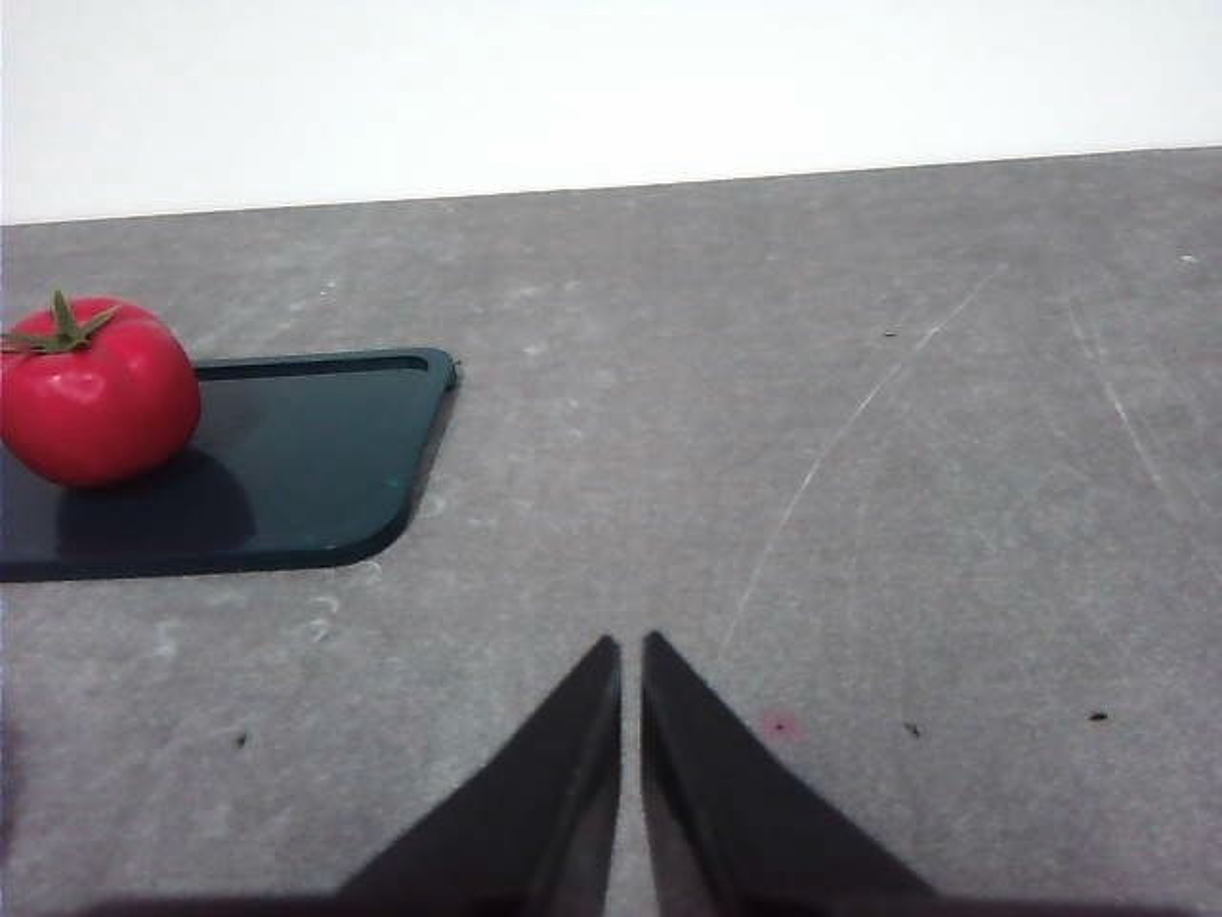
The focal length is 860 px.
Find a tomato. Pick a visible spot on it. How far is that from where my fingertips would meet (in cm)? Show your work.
Where the fingertips would meet: pixel (633, 662), depth ≈ 12.3 cm
Tomato: pixel (96, 392), depth ≈ 33.3 cm
Forward = object depth - fingertip depth = 33.3 - 12.3 = 21.0 cm
Right of the fingertips ≈ -20.5 cm
Down from the fingertips ≈ -5.4 cm
Total distance = √(forward² + right² + down²) = √(21.0² + (-20.5)² + (-5.4)²) = 29.8 cm
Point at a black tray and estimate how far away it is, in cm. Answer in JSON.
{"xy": [289, 480], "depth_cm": 36.2}
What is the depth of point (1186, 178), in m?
0.623
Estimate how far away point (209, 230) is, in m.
0.658
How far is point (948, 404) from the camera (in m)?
0.390
